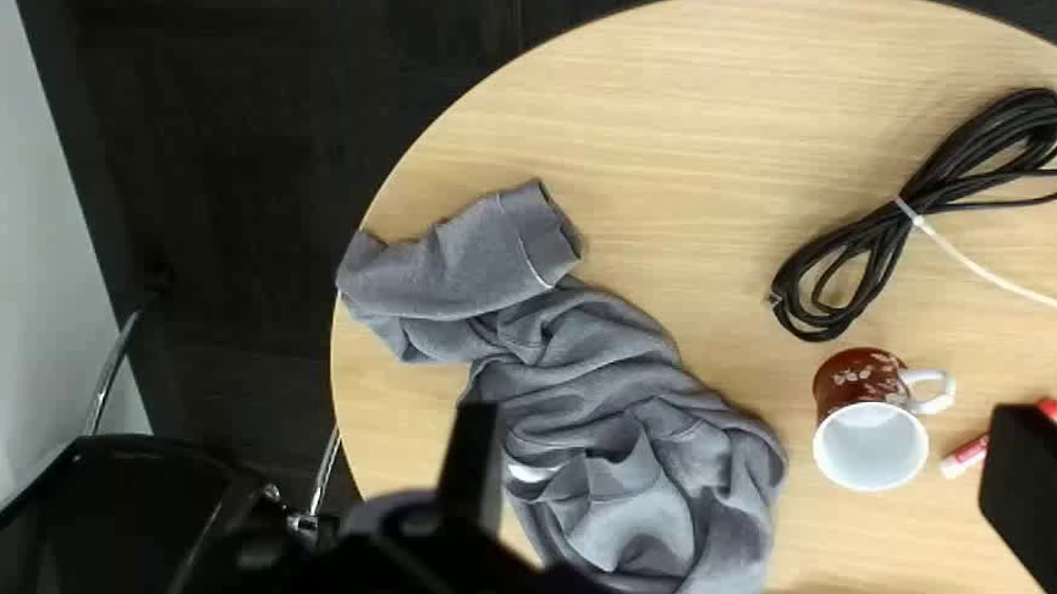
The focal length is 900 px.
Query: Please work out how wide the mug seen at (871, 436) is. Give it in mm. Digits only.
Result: 98
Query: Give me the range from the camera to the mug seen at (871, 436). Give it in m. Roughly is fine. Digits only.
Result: 0.82
